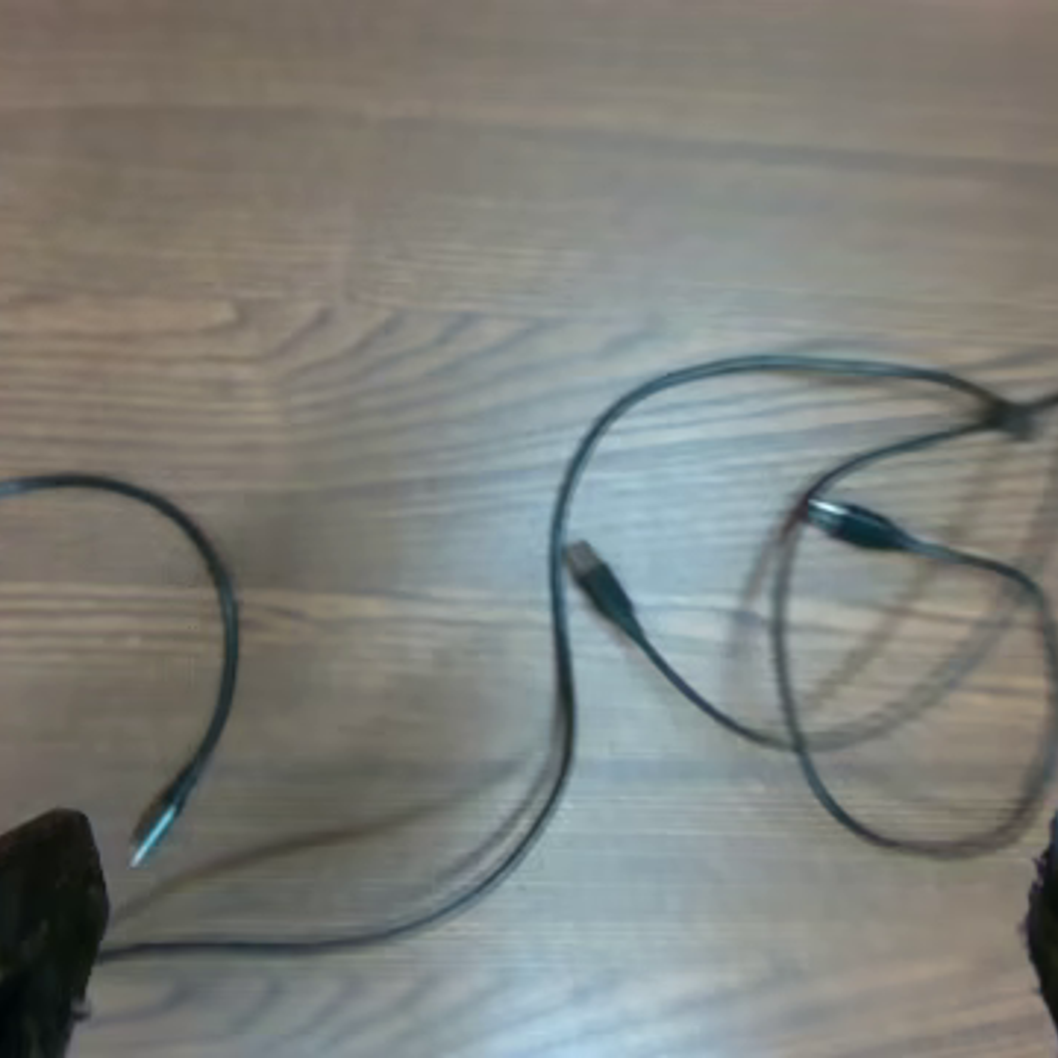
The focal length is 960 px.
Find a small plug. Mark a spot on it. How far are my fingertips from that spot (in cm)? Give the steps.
Where the fingertips would meet: pixel (567, 868), depth: about 9.5 cm
Small plug: pixel (595, 577), depth: about 42.4 cm
Forward = object depth - fingertip depth = 42.4 - 9.5 = 32.9 cm
Right of the fingertips: about 0.9 cm
Down from the fingertips: about -1.3 cm
Distance = sqrt(forward^2 + right^2 + down^2) = sqrt(32.9^2 + 0.9^2 + (-1.3)^2) = 32.9 cm
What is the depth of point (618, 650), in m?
0.42
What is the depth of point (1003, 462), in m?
0.45
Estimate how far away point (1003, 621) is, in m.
0.45
